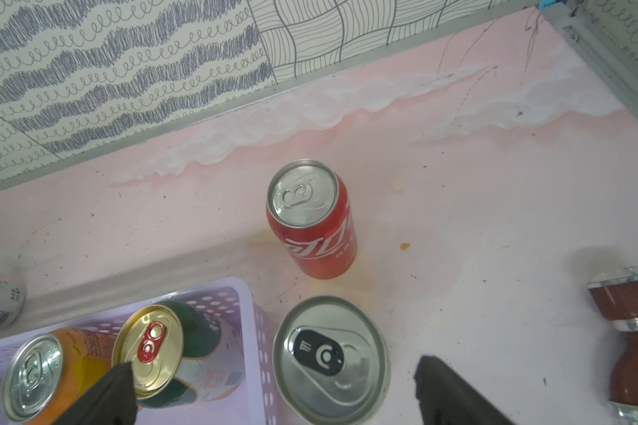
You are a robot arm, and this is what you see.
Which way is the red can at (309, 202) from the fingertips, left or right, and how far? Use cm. right 2.5 centimeters
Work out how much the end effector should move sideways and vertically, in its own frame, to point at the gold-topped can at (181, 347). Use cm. left 6.2 centimeters and down 8.4 centimeters
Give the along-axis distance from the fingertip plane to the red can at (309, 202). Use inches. 5.4 inches
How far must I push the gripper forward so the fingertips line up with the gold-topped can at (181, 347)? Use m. 0.079 meters
